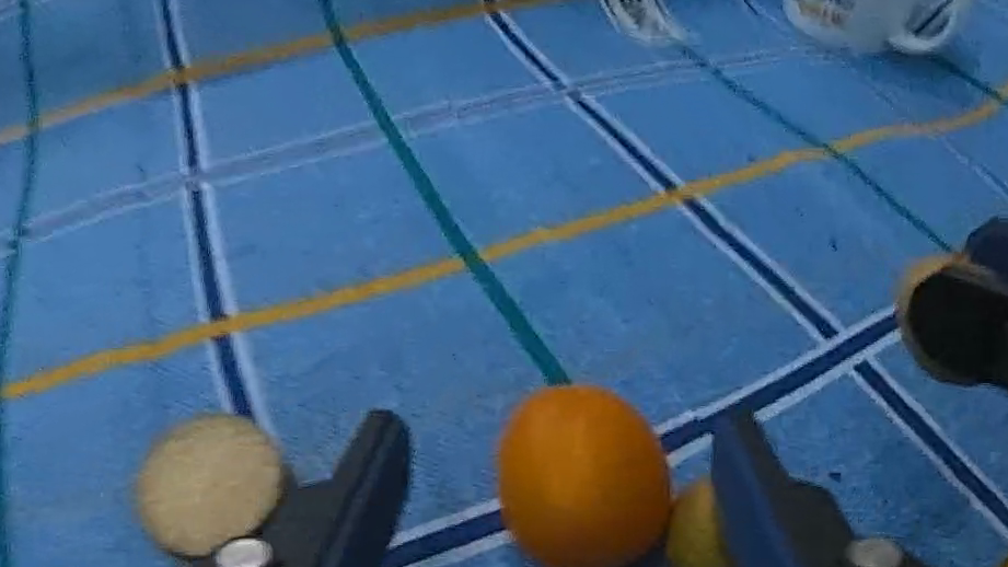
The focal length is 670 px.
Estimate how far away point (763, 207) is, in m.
0.22
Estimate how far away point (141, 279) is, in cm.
18.3
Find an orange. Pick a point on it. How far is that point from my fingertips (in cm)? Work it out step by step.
Where the fingertips would meet: at (557, 430), depth ≈ 13.1 cm
Orange: at (580, 463), depth ≈ 12.1 cm
Forward = object depth - fingertip depth = 12.1 - 13.1 = -1.0 cm
Right of the fingertips ≈ 0.4 cm
Down from the fingertips ≈ 0.4 cm
Distance = √(forward² + right² + down²) = √((-1.0)² + 0.4² + 0.4²) = 1.1 cm
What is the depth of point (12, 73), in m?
0.24
